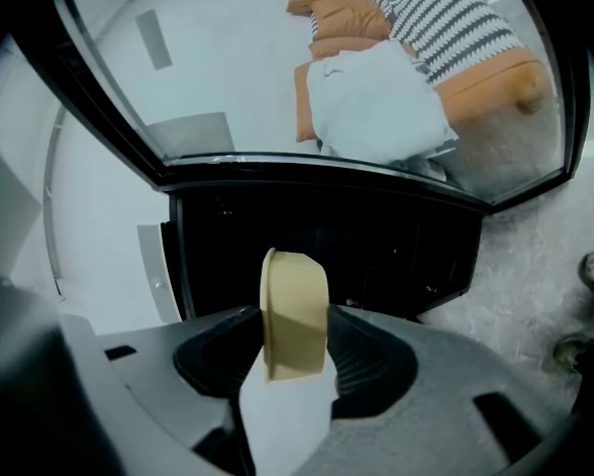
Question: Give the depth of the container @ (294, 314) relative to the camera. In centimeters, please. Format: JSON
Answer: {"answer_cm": 9.4}

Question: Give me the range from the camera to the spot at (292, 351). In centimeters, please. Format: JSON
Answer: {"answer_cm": 9.3}

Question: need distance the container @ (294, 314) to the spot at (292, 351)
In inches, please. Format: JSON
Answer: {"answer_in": 1.1}

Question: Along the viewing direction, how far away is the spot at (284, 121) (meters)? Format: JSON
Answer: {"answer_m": 0.491}

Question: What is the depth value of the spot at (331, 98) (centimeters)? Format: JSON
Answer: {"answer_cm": 28.6}

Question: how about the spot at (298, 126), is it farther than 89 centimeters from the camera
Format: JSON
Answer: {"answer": false}

